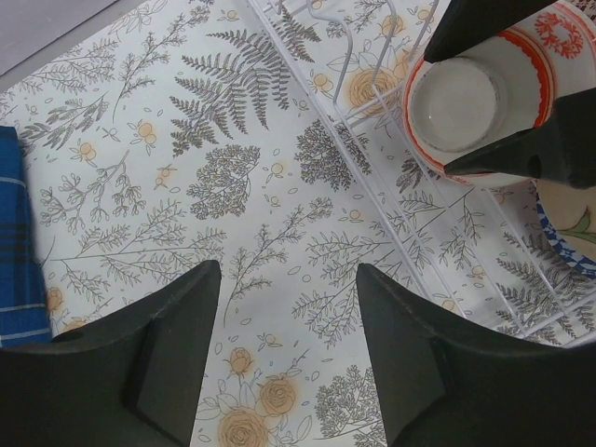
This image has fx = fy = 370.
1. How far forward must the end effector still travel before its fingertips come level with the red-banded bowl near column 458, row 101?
92 mm.
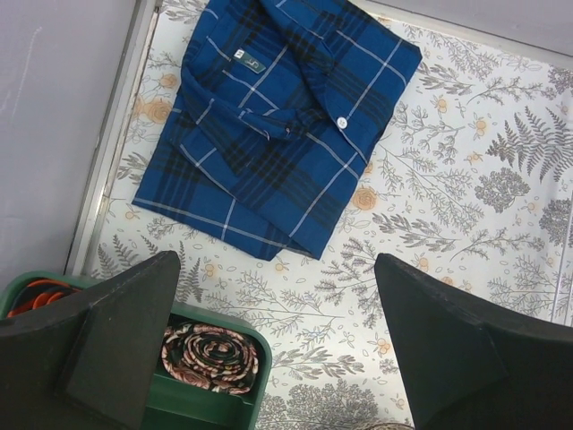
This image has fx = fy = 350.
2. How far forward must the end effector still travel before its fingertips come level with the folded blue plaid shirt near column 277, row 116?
244 mm.
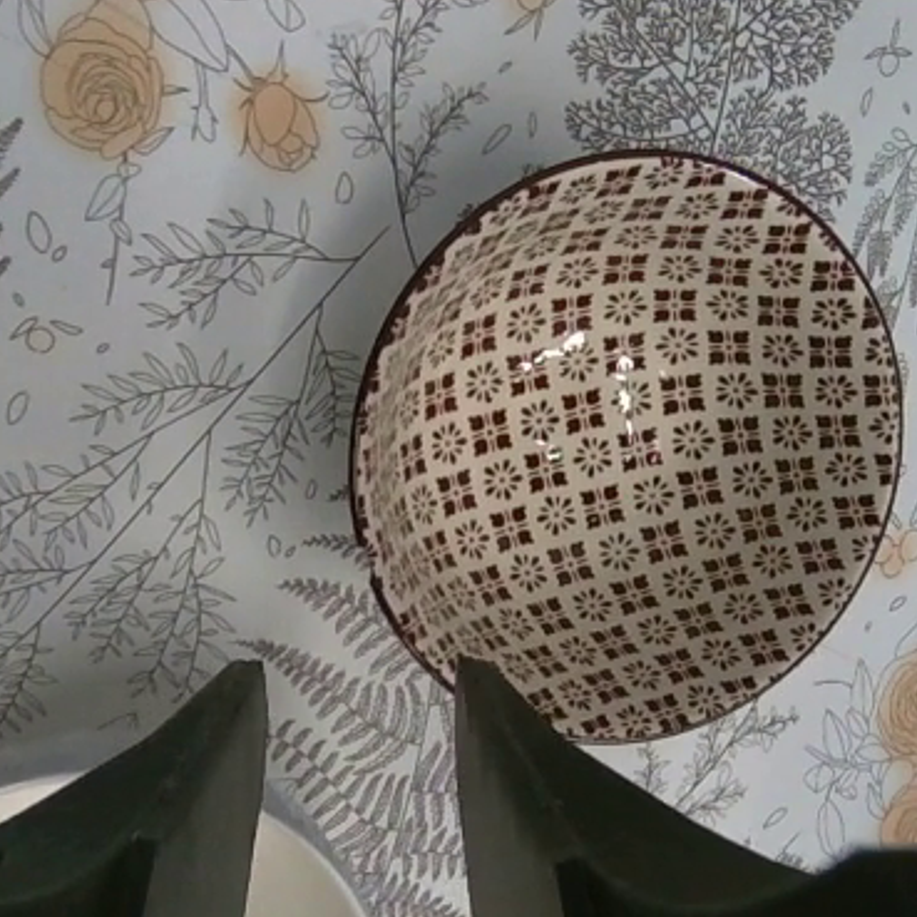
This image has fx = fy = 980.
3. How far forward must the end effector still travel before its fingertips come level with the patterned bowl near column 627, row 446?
95 mm.
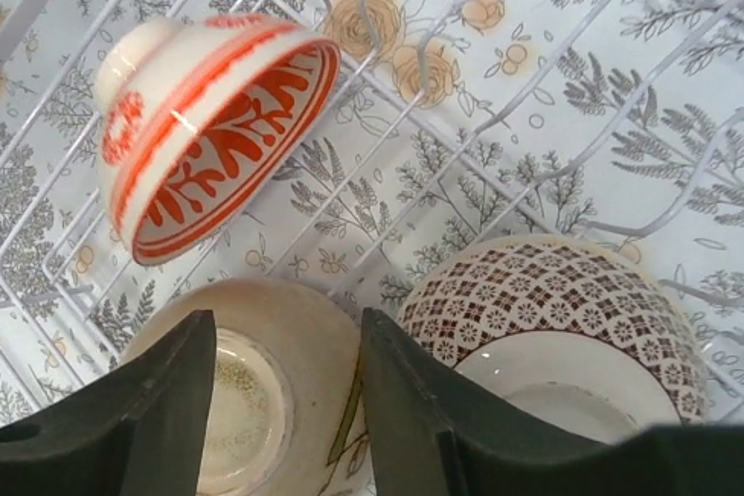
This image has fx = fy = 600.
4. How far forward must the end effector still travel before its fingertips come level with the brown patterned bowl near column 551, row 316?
20 mm.
